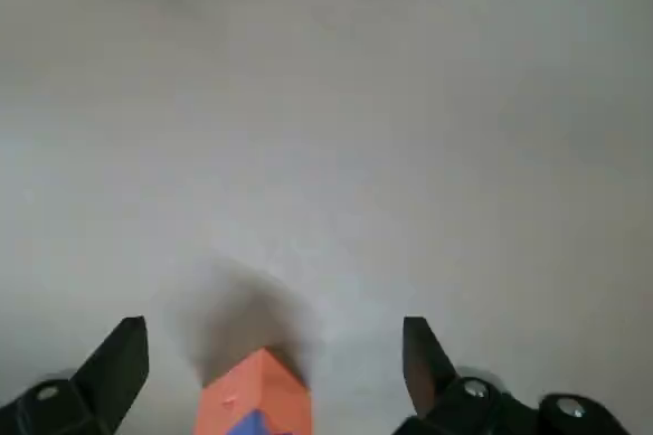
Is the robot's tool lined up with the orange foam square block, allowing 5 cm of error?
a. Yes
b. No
b.
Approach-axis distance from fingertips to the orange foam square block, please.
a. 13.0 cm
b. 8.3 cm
a.
